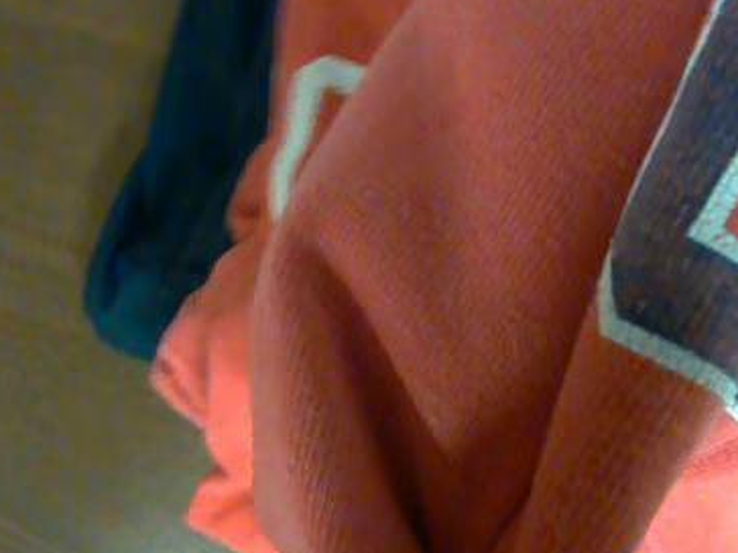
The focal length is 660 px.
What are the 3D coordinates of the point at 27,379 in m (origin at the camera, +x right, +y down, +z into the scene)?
(-0.156, 0.048, 0.324)

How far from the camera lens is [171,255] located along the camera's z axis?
0.280m

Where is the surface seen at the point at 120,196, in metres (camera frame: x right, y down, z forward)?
(-0.103, -0.034, 0.293)

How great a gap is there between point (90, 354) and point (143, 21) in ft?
0.502

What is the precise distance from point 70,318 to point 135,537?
10.4cm

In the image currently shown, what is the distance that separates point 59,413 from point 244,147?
154mm

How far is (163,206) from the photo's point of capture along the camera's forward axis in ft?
0.946

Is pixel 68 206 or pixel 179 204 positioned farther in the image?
pixel 68 206

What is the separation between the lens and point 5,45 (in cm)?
32.8

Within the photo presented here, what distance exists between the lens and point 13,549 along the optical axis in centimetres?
32.5

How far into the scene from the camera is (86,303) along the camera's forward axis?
29.6 cm

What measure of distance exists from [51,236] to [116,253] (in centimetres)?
5.3

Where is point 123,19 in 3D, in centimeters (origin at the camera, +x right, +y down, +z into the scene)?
(-11.0, -11.6, 31.4)

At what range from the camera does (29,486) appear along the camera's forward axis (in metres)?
0.323

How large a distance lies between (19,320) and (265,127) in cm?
15.3

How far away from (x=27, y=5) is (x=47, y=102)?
0.047 metres

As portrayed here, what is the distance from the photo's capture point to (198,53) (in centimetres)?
28.8

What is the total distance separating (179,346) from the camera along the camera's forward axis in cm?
24.1

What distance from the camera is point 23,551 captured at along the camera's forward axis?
0.324 meters
